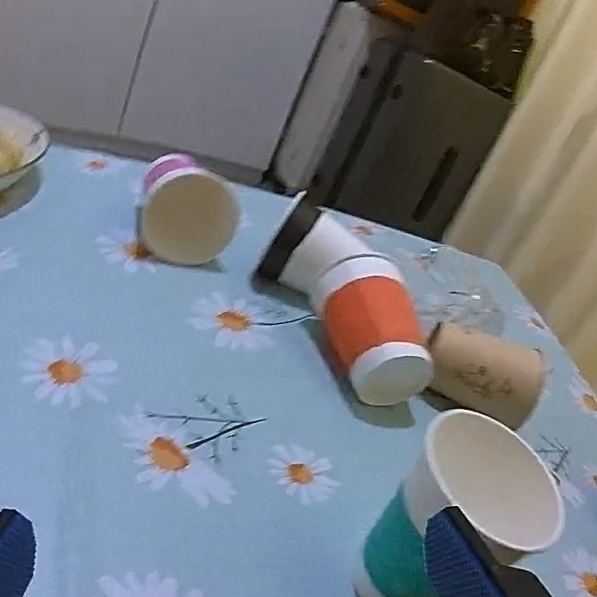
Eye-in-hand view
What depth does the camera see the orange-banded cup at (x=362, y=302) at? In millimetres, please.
Around 352 mm.
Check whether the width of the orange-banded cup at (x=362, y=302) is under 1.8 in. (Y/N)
N
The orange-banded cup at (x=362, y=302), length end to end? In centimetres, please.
I'd say 10.6 cm.
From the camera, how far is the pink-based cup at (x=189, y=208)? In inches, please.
Somewhere near 15.2 in.
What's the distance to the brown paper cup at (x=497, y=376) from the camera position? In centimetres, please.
Close to 35.8 cm.
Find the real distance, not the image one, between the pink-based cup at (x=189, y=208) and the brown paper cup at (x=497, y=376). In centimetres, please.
Just about 25.9 cm.
